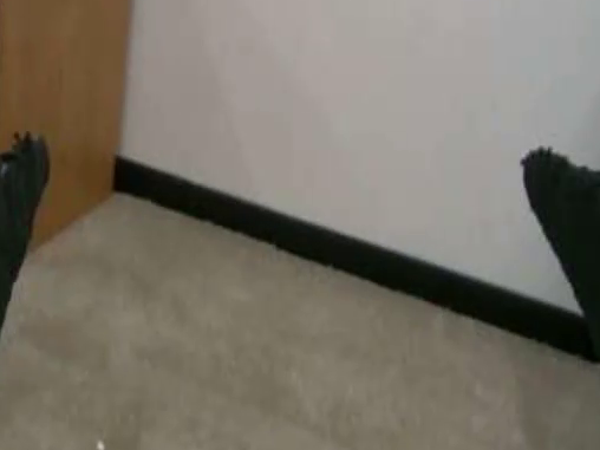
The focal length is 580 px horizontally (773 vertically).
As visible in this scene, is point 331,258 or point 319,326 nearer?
point 319,326

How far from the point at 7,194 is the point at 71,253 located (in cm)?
78.0

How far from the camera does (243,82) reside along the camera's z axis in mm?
957

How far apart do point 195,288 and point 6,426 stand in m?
0.329

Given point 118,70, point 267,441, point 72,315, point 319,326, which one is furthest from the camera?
point 118,70

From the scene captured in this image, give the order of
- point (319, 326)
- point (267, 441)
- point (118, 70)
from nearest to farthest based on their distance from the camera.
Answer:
point (267, 441), point (319, 326), point (118, 70)

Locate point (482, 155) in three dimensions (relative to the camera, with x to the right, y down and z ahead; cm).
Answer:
(27.5, -8.2, 90.8)

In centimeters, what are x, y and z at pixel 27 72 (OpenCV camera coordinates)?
(-36.2, -15.1, 72.5)

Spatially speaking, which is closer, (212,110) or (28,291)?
(28,291)

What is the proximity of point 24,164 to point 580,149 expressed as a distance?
901mm

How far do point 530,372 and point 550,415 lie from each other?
0.072 m

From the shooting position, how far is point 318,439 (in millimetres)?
654

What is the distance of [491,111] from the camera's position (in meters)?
0.893

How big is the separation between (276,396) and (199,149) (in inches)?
16.42

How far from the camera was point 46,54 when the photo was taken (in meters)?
0.759

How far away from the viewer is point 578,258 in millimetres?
115

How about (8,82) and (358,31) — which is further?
(358,31)

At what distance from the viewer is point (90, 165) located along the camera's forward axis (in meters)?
0.923

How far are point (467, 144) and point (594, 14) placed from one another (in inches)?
8.48

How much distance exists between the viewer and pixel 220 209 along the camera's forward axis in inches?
39.45

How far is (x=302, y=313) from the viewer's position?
0.856 metres

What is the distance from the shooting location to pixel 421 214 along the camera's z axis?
944 mm

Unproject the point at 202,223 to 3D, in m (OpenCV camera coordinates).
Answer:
(-0.173, -0.002, 1.009)
